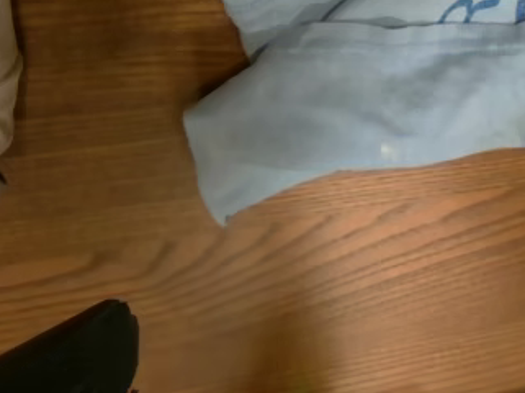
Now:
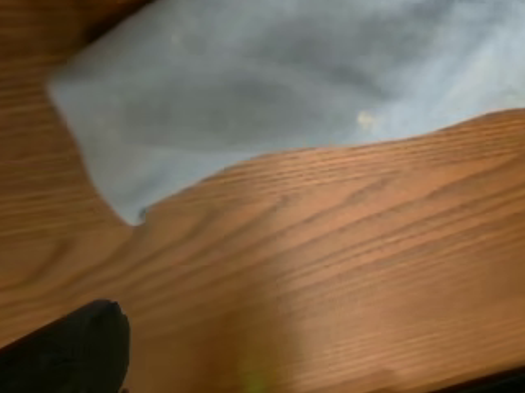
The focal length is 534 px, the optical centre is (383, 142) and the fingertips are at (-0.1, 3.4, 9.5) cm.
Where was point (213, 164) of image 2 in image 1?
[279, 183]
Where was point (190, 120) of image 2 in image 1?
[267, 145]
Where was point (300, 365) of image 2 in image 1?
[339, 371]
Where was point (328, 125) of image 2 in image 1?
[360, 153]
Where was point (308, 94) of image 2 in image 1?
[346, 130]
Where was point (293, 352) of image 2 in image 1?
[334, 358]
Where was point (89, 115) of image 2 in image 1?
[204, 140]
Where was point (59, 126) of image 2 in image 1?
[176, 154]
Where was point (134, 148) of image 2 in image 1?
[230, 164]
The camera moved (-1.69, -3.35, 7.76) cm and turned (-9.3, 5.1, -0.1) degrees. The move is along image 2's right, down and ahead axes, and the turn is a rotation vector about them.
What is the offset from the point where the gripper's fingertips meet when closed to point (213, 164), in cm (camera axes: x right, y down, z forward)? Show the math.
In image 1: (279, 183)
Lens distortion: small
Corrected for the turn = (279, 183) rotated by (9.3, -5.1, 0.1) degrees = (228, 96)
Parallax in y = 96 - 164 = -68 px
Pixels from centre = 96 - 142 = -46 px
Depth = (focal length * move down - pixels from centre * move ahead) / parallax = (534 * (-3.35) - (-46) * 7.76) / (-68) = (-1788.9 - (-356.96)) / (-68) = -1431.94 / (-68) = 21.1 cm
Right of the camera = (x - centre x) * depth / focal length = (213 - 383) * 21.1 / 534 = -6.7 cm
Down from the camera = (y - centre y) * depth / focal length = (164 - 142) * 21.1 / 534 = 0.9 cm
From the fingertips = (right, down, depth) - fingertips = (-6.7, 0.9, 21.1) - (-0.1, 3.4, 9.5) = (-6.6, -2.5, 11.6) cm
Is that point where the fingertips would close? no
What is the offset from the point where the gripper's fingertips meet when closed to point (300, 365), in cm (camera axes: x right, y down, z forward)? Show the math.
In image 1: (339, 371)
Lens distortion: small
Corrected for the turn = (339, 371) rotated by (9.3, -5.1, 0.1) degrees = (294, 276)
Parallax in y = 276 - 365 = -89 px
Pixels from centre = 276 - 142 = 134 px
Depth = (focal length * move down - pixels from centre * move ahead) / parallax = (534 * (-3.35) - 134 * 7.76) / (-89) = (-1788.9 - 1039.84) / (-89) = -2828.74 / (-89) = 31.8 cm
Right of the camera = (x - centre x) * depth / focal length = (300 - 383) * 31.8 / 534 = -4.9 cm
Down from the camera = (y - centre y) * depth / focal length = (365 - 142) * 31.8 / 534 = 13.3 cm
From the fingertips = (right, down, depth) - fingertips = (-4.9, 13.3, 31.8) - (-0.1, 3.4, 9.5) = (-4.8, 9.9, 22.3) cm
Is that point where the fingertips would close? no
